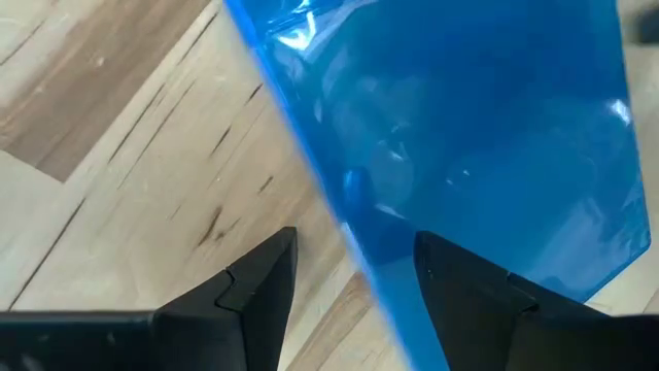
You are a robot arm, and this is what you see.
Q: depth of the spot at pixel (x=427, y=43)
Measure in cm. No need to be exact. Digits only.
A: 11
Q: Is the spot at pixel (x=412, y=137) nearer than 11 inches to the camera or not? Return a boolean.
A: true
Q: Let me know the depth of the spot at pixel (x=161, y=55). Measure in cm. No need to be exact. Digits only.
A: 9
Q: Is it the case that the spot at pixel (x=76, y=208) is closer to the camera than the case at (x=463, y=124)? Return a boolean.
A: true
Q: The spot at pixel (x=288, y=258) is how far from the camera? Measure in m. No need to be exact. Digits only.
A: 0.09
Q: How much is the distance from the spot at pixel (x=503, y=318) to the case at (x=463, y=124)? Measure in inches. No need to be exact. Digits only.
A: 3
